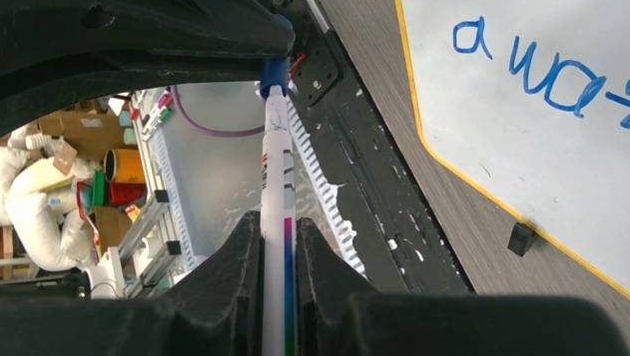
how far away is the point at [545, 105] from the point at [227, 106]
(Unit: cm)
The point at [227, 106] and the point at [545, 105] are 55.6 cm apart.
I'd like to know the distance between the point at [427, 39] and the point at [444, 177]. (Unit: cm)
In the real scene, the point at [427, 39] and the point at [444, 177] are separated by 16.2 cm, point to point.
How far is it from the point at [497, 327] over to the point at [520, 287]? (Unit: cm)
The direct distance between the point at [497, 327] and the point at [520, 287] works out to 38.8 cm.
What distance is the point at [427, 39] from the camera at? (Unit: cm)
The range from the camera to the point at [427, 39] is 31.0 cm.
